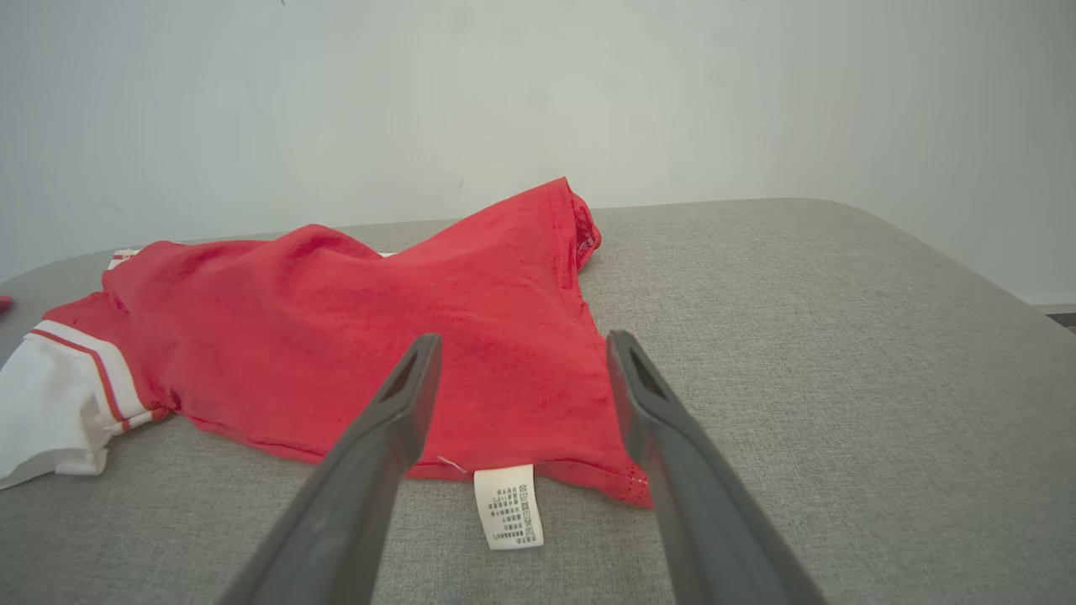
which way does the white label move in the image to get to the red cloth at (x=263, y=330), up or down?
up
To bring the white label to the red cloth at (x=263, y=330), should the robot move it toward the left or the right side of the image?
left
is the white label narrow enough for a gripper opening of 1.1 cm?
No
